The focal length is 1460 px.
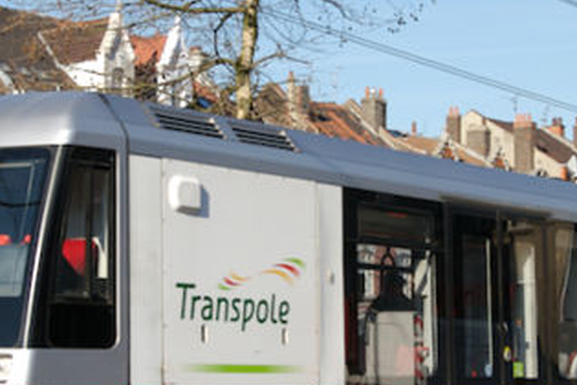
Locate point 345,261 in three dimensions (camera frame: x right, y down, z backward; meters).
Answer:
(0.45, 0.55, -11.62)

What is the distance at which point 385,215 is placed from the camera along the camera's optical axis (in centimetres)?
1213

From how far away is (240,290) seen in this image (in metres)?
10.7

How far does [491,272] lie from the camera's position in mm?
13163

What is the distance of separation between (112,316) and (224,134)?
198 centimetres

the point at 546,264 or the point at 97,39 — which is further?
the point at 97,39

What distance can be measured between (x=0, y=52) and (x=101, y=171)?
129 feet

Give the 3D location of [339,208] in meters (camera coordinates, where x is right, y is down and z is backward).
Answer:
(0.41, 0.12, -11.67)

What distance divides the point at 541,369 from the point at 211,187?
4424 millimetres

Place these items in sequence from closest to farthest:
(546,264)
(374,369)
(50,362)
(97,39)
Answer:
(50,362), (374,369), (546,264), (97,39)

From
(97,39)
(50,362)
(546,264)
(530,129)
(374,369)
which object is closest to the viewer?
(50,362)

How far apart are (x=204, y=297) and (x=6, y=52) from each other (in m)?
38.8

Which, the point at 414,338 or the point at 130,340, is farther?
the point at 414,338

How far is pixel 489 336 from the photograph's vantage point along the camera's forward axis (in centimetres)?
1299

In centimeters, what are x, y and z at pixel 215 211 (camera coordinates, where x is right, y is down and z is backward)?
(-53, 14, -1061)

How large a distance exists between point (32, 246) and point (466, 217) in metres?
4.77

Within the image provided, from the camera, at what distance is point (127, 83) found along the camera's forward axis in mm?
19385

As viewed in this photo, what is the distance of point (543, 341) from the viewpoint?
13626mm

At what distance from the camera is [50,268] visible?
943 centimetres

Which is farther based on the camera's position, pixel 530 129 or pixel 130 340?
pixel 530 129

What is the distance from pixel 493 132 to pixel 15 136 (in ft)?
225

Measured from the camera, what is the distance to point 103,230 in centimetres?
982

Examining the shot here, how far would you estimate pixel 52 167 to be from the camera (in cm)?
965
